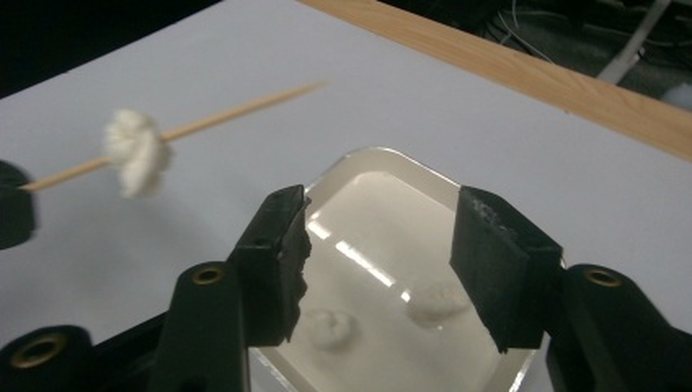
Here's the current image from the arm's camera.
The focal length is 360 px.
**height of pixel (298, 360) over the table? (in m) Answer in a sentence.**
It's 0.000m up.

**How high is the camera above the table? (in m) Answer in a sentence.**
It's 0.196m up.

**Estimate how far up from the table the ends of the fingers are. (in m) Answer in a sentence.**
I'd estimate 0.103m.

